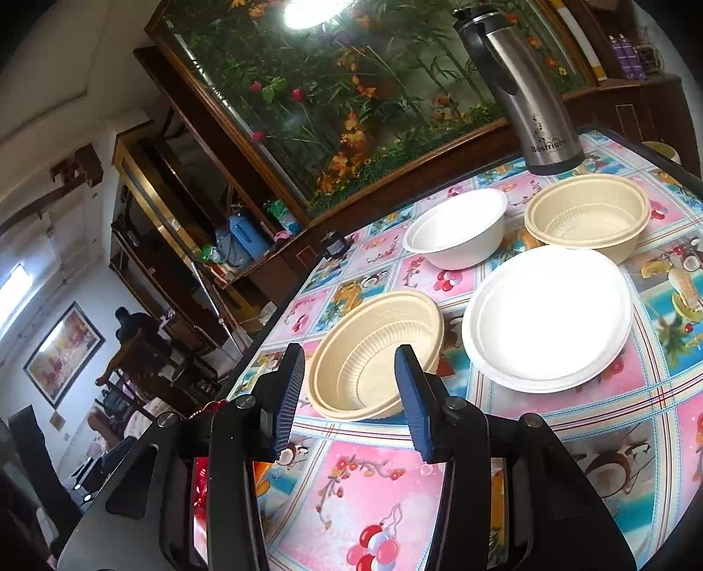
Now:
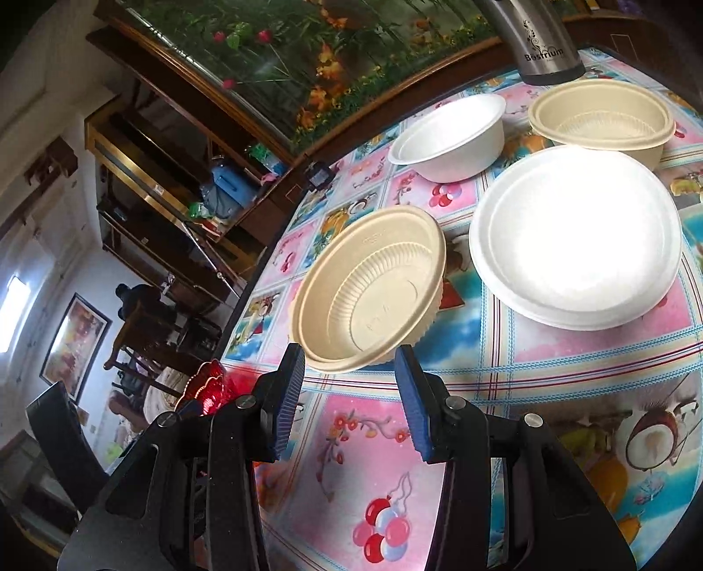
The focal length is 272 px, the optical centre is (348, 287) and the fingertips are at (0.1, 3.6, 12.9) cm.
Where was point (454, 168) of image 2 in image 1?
[458, 257]
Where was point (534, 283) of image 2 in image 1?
[510, 360]
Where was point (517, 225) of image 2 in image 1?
[503, 312]
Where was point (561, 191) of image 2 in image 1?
[542, 283]
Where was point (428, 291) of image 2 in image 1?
[427, 362]
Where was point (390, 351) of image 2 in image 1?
[391, 408]
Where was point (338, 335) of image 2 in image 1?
[346, 393]
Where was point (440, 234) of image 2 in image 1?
[440, 317]
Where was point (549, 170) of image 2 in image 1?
[535, 267]
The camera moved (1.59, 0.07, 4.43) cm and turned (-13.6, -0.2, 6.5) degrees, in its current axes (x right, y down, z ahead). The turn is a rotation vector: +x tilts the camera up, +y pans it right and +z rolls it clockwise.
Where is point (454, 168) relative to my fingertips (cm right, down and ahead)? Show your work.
Same point in image 1: (458, 257)
Lens distortion: too large to triangulate
Depth by eye ≈ 22.7 cm
Right of the camera ≈ 10.1 cm
Down from the camera ≈ -11.3 cm
Offset = (right, down, depth) − fingertips = (10.1, -11.3, 22.7) − (0.1, 3.6, 12.9) = (10.0, -14.9, 9.8) cm
If I closed now, would that point be between the fingertips? no
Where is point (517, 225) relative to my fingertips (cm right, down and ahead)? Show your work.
Same point in image 1: (503, 312)
Lens distortion: too large to triangulate
Depth by eye ≈ 14.8 cm
Right of the camera ≈ 11.0 cm
Down from the camera ≈ -4.0 cm
Offset = (right, down, depth) − fingertips = (11.0, -4.0, 14.8) − (0.1, 3.6, 12.9) = (10.9, -7.6, 1.9) cm
If I closed now, would that point be between the fingertips? no
